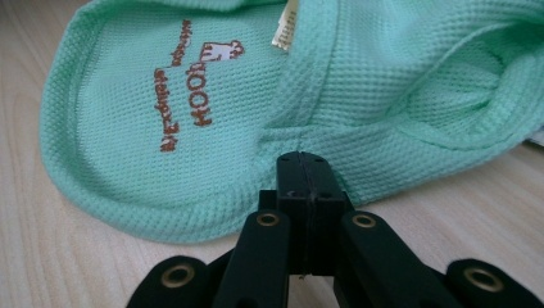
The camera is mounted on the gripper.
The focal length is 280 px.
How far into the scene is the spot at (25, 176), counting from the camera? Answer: 13.3 cm
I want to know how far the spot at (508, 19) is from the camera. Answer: 9.2 cm
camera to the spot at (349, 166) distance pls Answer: 9.7 cm
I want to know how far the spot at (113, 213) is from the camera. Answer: 11.6 cm
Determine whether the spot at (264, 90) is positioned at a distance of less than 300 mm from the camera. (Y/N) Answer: Y
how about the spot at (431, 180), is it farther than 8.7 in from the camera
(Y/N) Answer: N
